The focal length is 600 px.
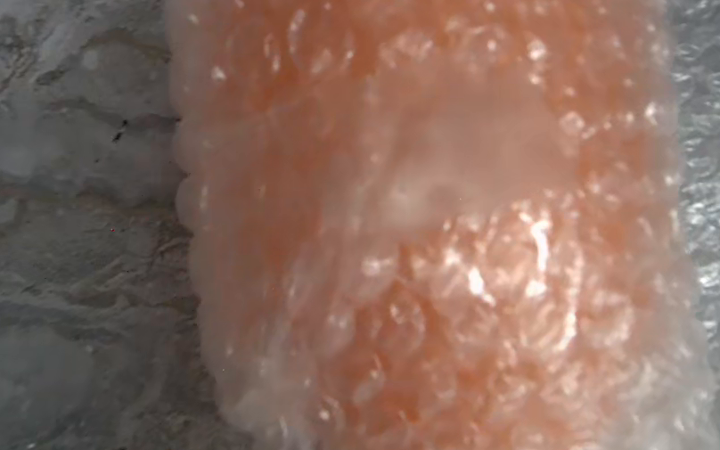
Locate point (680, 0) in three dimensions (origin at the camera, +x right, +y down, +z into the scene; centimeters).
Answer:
(10.0, -6.7, 19.3)

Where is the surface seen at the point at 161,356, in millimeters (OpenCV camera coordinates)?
(-52, 31, 154)

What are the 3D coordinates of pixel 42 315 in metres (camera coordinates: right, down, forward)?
(-0.081, 0.021, 0.147)

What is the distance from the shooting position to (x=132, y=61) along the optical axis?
0.503 ft

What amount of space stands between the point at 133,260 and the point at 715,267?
6.77 inches

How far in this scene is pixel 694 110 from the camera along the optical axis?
193mm

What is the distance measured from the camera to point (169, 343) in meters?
0.155

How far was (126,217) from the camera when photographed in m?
0.153

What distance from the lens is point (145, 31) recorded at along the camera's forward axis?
0.506ft

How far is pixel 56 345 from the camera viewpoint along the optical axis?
148 mm

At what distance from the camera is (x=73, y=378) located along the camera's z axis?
0.489ft

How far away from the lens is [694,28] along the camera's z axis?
0.194 m

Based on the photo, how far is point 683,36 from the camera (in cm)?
19.3
